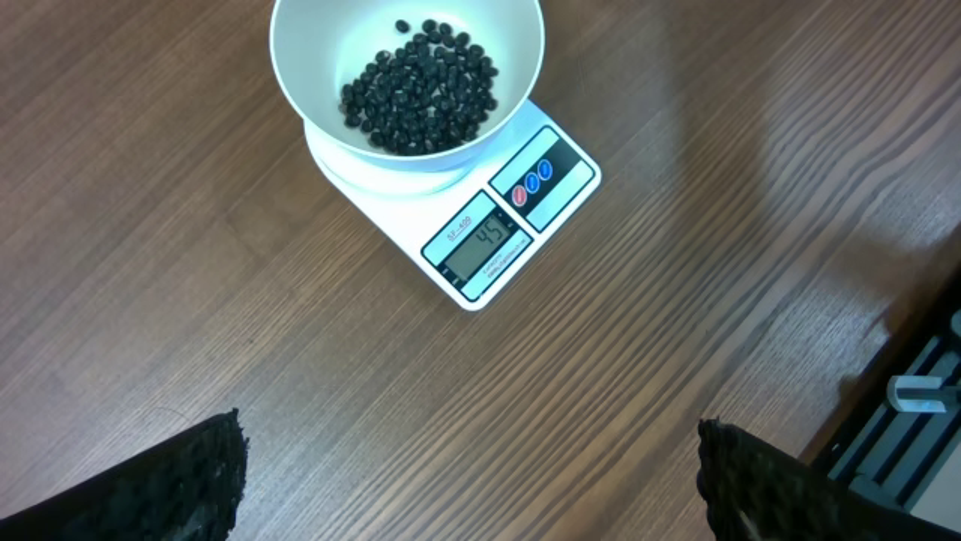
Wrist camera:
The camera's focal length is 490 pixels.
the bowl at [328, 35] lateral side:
left
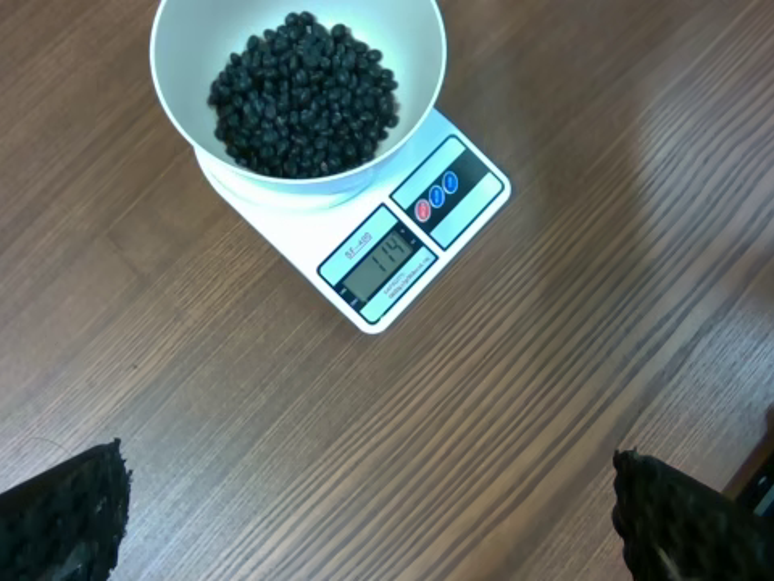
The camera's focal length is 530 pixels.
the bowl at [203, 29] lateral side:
left
